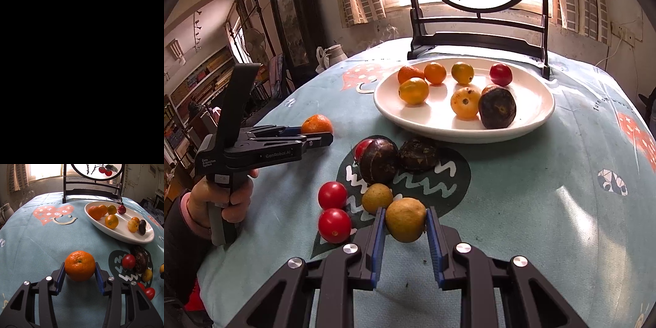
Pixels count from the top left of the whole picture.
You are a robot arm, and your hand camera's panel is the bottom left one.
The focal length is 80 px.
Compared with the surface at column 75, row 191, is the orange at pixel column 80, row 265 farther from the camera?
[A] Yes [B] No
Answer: [B] No
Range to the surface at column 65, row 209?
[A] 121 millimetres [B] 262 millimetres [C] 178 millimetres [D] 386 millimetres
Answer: [B] 262 millimetres
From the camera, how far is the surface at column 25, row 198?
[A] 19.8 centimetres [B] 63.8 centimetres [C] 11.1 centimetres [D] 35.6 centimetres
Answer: [B] 63.8 centimetres
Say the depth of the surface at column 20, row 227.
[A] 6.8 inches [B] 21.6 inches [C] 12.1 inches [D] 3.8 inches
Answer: [A] 6.8 inches
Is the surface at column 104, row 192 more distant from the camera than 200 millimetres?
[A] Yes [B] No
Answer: [A] Yes
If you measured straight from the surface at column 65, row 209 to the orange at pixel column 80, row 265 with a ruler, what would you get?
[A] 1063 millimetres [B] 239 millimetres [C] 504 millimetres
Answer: [B] 239 millimetres
